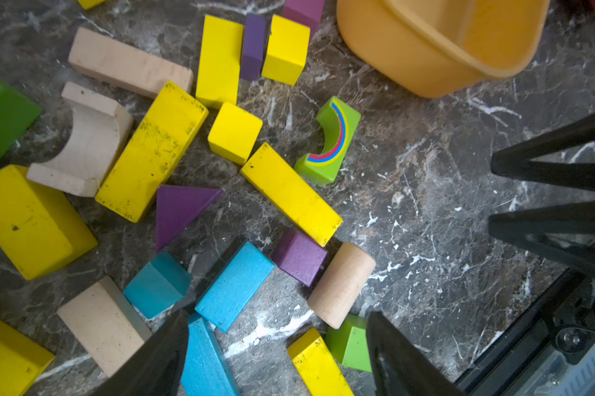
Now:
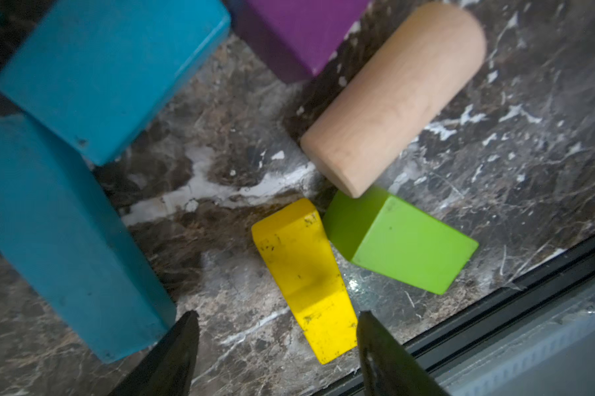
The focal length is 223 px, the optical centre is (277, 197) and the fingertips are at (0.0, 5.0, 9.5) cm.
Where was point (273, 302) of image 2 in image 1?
out of view
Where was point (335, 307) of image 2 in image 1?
out of view
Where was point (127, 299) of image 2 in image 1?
out of view
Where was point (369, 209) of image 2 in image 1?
[345, 334]
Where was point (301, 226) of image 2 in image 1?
[314, 346]
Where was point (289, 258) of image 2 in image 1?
[310, 366]
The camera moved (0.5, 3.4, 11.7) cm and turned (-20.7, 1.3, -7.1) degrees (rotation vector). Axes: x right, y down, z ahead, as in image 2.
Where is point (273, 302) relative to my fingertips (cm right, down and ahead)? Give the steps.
In image 1: out of view, so can't triangulate
Depth by eye ≈ 12.4 cm
Right of the camera ≈ -0.2 cm
Down from the camera ≈ 5.5 cm
From the fingertips = (right, down, depth) − fingertips = (-0.2, 5.5, 12.4) − (0.0, 5.0, 9.5) = (-0.2, 0.5, 2.9) cm
Between the fingers? no
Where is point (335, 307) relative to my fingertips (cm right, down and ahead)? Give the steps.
In image 1: out of view, so can't triangulate
Depth by eye ≈ 11.6 cm
Right of the camera ≈ 3.0 cm
Down from the camera ≈ 5.4 cm
From the fingertips = (right, down, depth) − fingertips = (3.0, 5.4, 11.6) − (0.0, 5.0, 9.5) = (3.0, 0.4, 2.1) cm
Between the fingers? no
